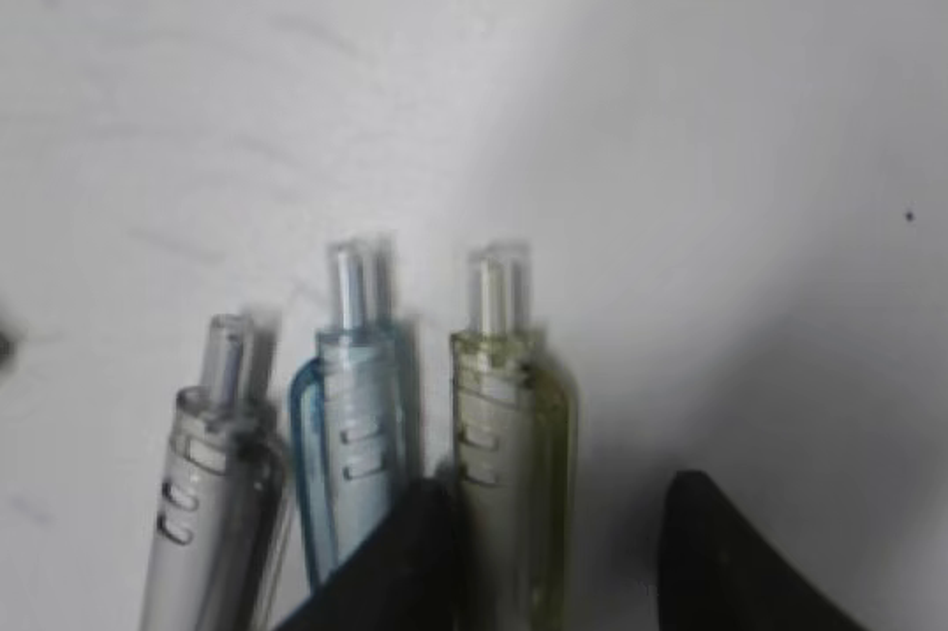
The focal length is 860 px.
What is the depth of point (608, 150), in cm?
9.4
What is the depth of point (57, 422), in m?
0.10
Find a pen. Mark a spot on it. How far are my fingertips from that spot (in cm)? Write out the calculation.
Where the fingertips would meet: pixel (558, 547), depth: about 12.1 cm
Pen: pixel (224, 469), depth: about 10.3 cm
Ahead = object depth - fingertip depth = 10.3 - 12.1 = -1.8 cm
Right of the fingertips: about -3.9 cm
Down from the fingertips: about -1.3 cm
Distance = sqrt(ahead^2 + right^2 + down^2) = sqrt((-1.8)^2 + (-3.9)^2 + (-1.3)^2) = 4.5 cm
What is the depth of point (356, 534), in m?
0.10
